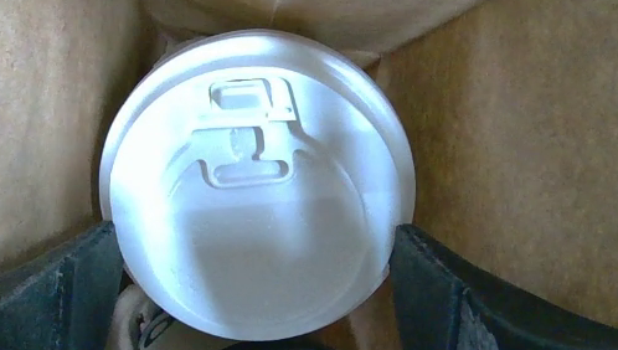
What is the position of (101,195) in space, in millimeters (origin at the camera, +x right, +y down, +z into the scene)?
(-54, 5, 138)

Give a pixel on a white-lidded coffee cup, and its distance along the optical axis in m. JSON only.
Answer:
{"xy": [258, 190], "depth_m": 0.139}

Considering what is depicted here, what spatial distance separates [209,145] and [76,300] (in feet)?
0.15

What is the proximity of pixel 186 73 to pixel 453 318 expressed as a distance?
79 millimetres

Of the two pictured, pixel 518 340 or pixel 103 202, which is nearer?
pixel 518 340

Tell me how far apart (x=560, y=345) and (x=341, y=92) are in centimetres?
7.8

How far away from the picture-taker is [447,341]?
101 mm

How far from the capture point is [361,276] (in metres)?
0.15

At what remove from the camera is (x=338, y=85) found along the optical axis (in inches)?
5.03

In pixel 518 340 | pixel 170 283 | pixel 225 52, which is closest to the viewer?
pixel 518 340

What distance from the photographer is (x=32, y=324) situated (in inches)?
3.55

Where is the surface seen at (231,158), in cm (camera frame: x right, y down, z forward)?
(-2.0, -0.4, 13.5)

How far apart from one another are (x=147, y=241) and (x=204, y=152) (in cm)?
3.0

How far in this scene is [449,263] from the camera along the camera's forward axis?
11.0cm

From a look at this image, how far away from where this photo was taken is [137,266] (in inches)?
5.61

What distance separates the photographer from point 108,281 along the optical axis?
0.434 feet

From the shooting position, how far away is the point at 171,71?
0.12 m

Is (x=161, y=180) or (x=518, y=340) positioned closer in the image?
(x=518, y=340)
